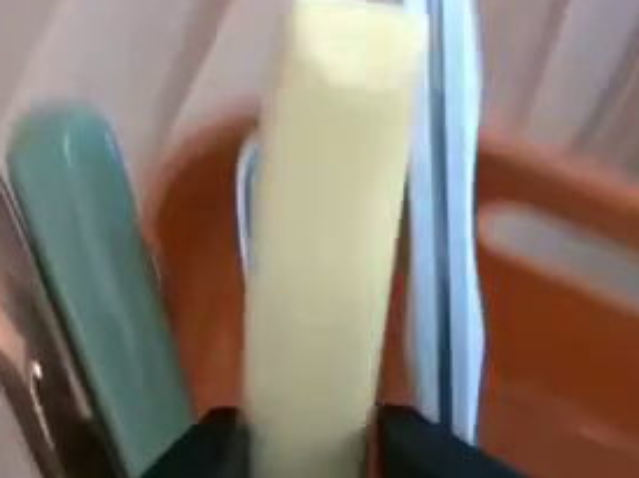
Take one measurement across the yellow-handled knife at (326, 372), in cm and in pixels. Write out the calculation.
Real span: about 1.7 cm
Endpoints: (244, 361), (378, 379)
Span in pixels = sqrt((378 - 244)^2 + (379 - 361)^2) = 135 px
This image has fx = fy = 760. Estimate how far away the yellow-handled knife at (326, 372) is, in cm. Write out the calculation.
Distance = focal length * real span / span in pixels = 760 * 1.7 / 135 = 9.6 cm
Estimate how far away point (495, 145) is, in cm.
11.3
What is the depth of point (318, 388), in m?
0.095
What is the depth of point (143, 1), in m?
0.215
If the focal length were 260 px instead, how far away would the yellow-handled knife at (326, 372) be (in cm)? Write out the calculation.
Distance = focal length * real span / span in pixels = 260 * 1.7 / 135 = 3.3 cm
